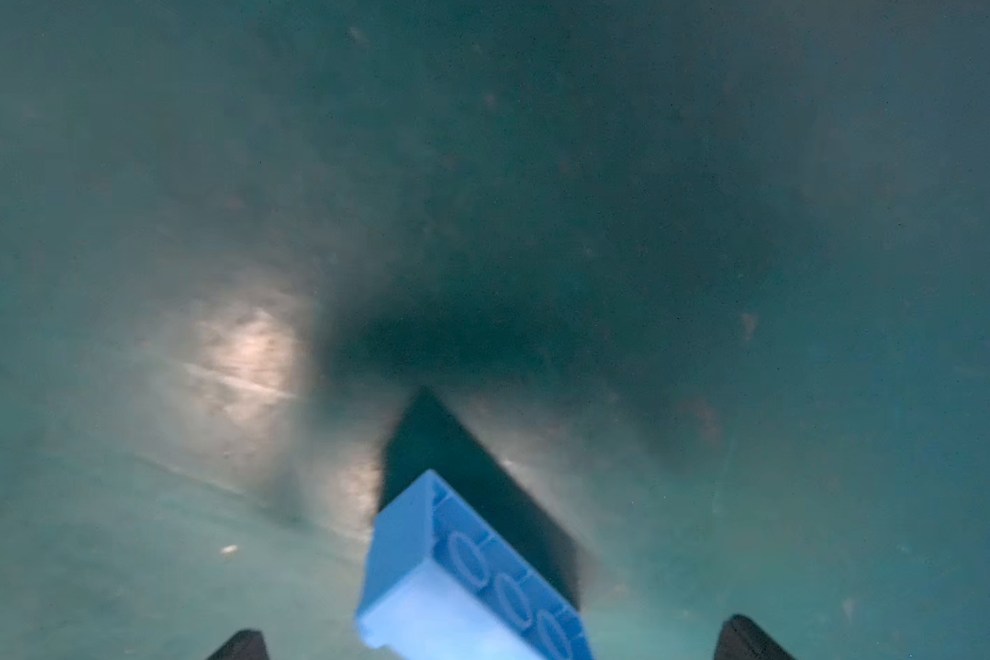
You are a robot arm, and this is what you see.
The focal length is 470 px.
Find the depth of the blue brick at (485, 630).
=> 9.4 centimetres
